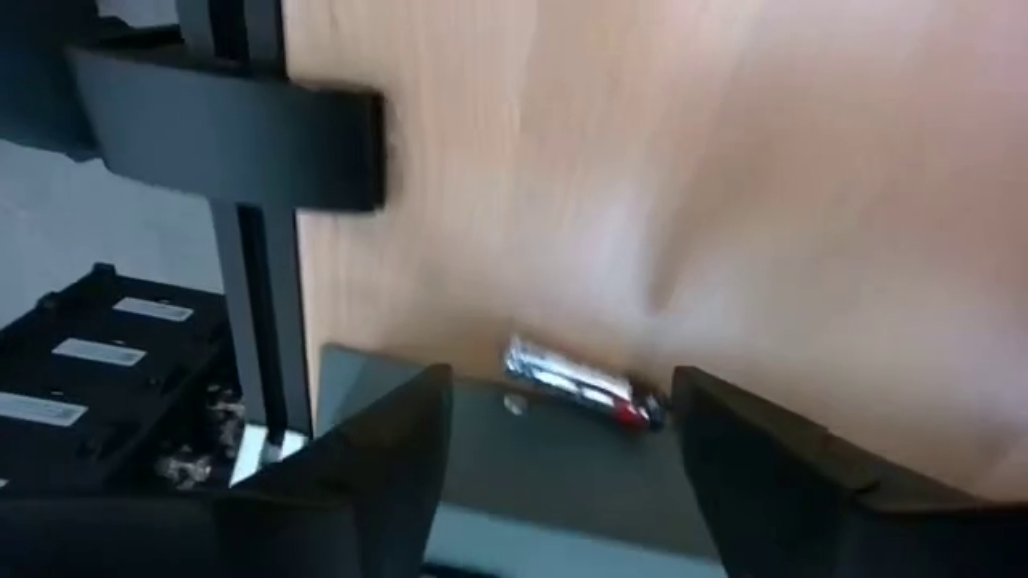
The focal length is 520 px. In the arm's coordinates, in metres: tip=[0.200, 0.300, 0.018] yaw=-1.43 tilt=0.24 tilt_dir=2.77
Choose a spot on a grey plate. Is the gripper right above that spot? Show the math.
Grey plate: pixel (530, 498)
Spot straight below the gripper: (569, 340)
Gap right in the picture ≈ -0.006 m
Gap up in the picture ≈ -0.024 m
Picture right, in the arm's axes = (cos(yaw), sin(yaw)) = (cos(-1.43), sin(-1.43)) = (0.140, -0.990)
Picture up, in the arm's axes = (-sin(yaw), cos(yaw)) = (0.990, 0.140)
Move = gap right × picture right + gap up × picture up = -0.006 × (0.140, -0.990) + (-0.024) × (0.990, 0.140) = (-0.025, 0.003) m
New position = tip + move = (0.200, 0.300) + (-0.025, 0.003) = (0.175, 0.303) m
Length of the move = √((-0.025)² + 0.003²) = 0.025 m
Lined up (within 0.02 m)? 0.025 ≥ 0.02, so no
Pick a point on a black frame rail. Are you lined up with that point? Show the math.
Black frame rail: pixel (265, 241)
Spot straight below the gripper: (569, 340)
Gap right in the picture ≈ -0.067 m
Gap up in the picture ≈ 0.024 m
Picture right, in the arm's axes = (cos(yaw), sin(yaw)) = (cos(-1.43), sin(-1.43)) = (0.140, -0.990)
Picture up, in the arm's axes = (-sin(yaw), cos(yaw)) = (0.990, 0.140)
Move = gap right × picture right + gap up × picture up = -0.067 × (0.140, -0.990) + 0.024 × (0.990, 0.140) = (0.014, 0.070) m
New position = tip + move = (0.200, 0.300) + (0.014, 0.070) = (0.214, 0.370) m
Length of the move = √(0.014² + 0.070²) = 0.071 m
Lined up (within 0.02 m)? 0.071 ≥ 0.02, so no
